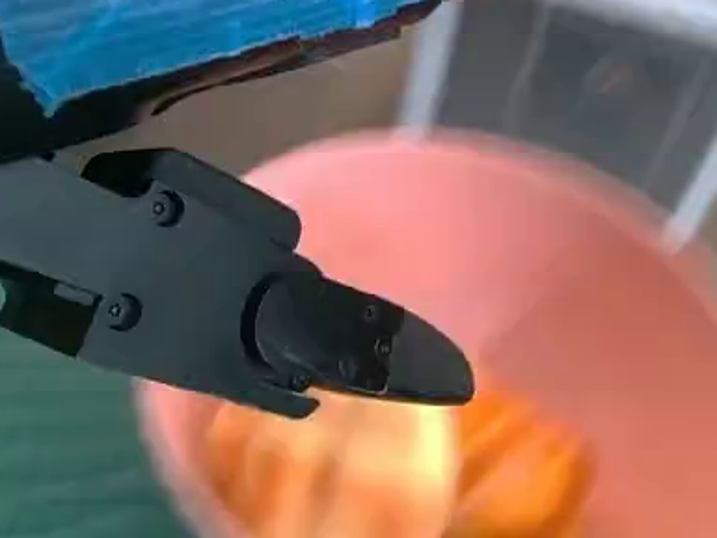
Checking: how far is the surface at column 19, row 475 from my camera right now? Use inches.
About 11.0 inches.
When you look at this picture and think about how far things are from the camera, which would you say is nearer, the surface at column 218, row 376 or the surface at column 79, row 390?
The surface at column 218, row 376 is the nearer one.
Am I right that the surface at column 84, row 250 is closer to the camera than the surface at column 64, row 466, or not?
yes
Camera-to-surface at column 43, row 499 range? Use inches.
10.8 inches.
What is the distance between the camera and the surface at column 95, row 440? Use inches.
Close to 11.6 inches.
